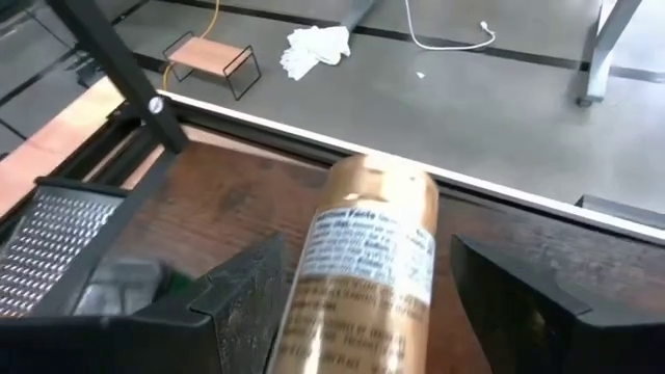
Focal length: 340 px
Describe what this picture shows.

A gripper's two dark jaws are on either side of a gold-brown cylindrical container with a white printed label, above a dark brown wooden surface, with a grey floor beyond.

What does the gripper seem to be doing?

Reaching to grasp a container

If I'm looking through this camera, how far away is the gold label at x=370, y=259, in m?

Approximately 0.09 metres

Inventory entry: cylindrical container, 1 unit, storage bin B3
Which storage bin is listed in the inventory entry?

B3

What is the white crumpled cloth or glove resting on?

The grey floor

